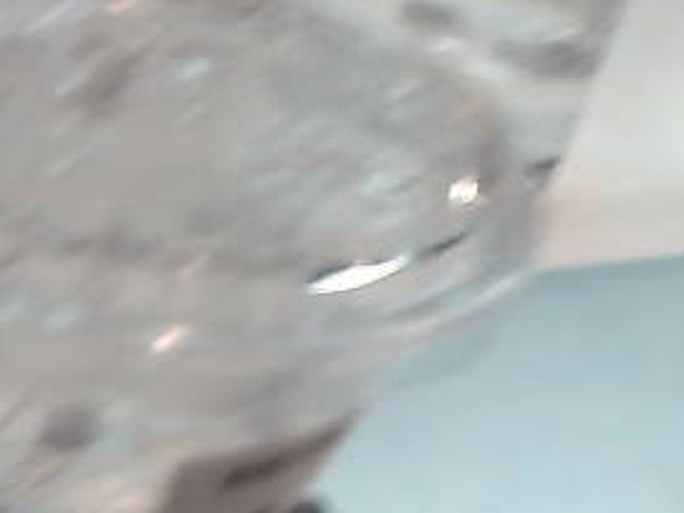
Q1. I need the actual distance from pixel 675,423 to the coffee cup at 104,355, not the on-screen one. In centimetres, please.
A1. It's about 17 centimetres.

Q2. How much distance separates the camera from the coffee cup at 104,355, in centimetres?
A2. I'd estimate 12 centimetres.

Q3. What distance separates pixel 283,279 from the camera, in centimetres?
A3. Around 13 centimetres.

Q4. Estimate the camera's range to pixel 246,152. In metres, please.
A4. 0.14 metres, roughly.

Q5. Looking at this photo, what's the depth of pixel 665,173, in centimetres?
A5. Close to 43 centimetres.

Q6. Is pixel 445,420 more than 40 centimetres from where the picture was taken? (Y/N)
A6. N

